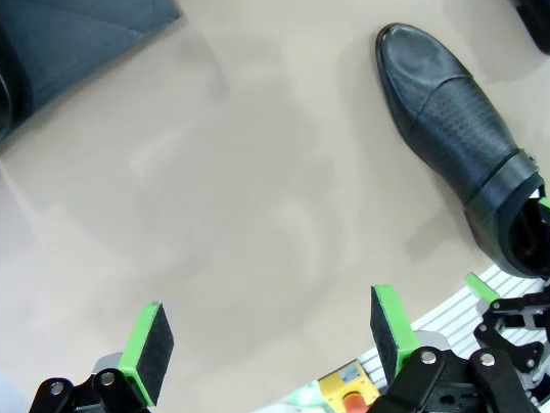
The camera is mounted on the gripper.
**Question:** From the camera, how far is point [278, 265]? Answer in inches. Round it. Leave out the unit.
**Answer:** 14

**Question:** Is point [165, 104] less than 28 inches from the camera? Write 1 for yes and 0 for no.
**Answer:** 1

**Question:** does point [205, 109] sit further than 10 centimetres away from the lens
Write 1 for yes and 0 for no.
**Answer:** 1

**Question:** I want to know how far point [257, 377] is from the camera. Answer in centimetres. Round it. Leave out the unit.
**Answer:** 39

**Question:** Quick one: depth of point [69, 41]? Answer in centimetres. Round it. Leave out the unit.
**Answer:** 21

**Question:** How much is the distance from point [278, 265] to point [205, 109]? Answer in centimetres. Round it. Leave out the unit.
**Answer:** 16

